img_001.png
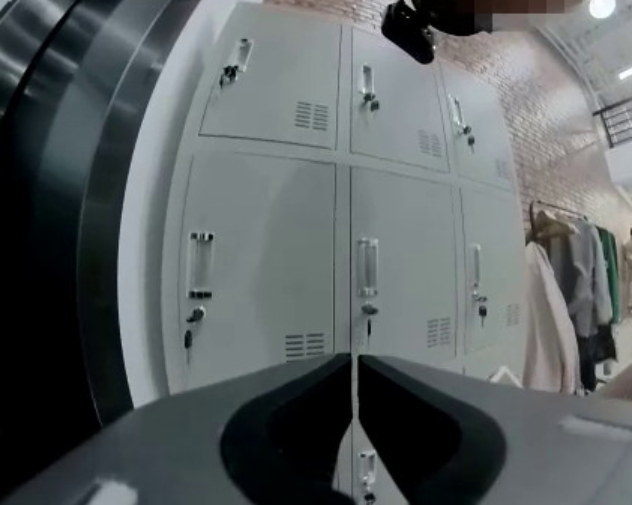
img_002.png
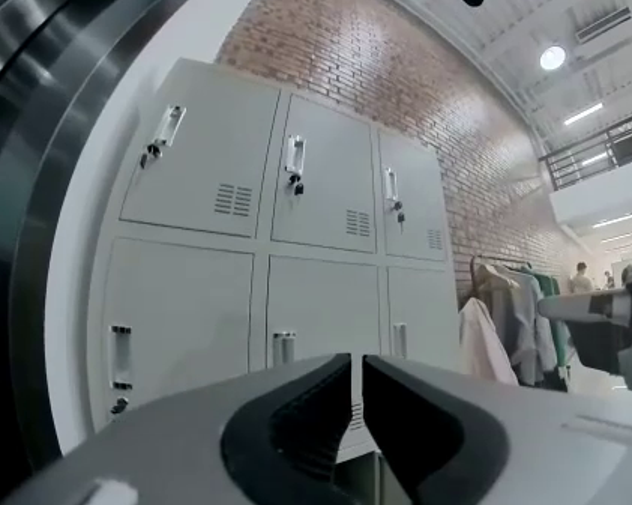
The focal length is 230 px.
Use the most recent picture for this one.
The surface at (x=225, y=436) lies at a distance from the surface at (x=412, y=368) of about 2.9 inches.
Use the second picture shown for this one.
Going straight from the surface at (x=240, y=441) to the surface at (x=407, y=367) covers 2.7 inches.
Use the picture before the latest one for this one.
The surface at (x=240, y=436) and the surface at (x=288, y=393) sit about 0.9 inches from each other.
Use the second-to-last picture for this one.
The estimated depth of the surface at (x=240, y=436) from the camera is 1.9 inches.
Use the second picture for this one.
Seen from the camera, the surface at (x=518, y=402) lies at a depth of 1.8 inches.
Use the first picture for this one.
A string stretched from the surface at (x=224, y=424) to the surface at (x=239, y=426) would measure 0.2 inches.
